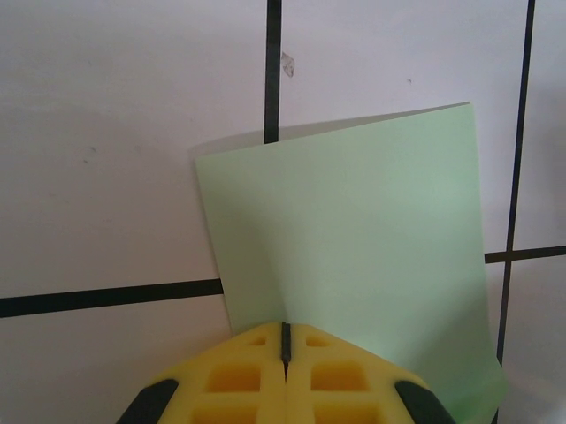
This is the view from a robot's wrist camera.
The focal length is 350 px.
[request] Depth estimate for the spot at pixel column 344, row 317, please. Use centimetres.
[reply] About 10.4 centimetres
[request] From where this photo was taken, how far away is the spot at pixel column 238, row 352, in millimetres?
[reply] About 75 millimetres
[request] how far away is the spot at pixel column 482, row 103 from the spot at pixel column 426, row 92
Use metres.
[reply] About 0.026 metres
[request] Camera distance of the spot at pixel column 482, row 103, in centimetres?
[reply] About 11.9 centimetres
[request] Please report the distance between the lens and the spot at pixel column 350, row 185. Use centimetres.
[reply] About 10.0 centimetres
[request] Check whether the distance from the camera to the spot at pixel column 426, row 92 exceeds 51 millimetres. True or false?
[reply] True
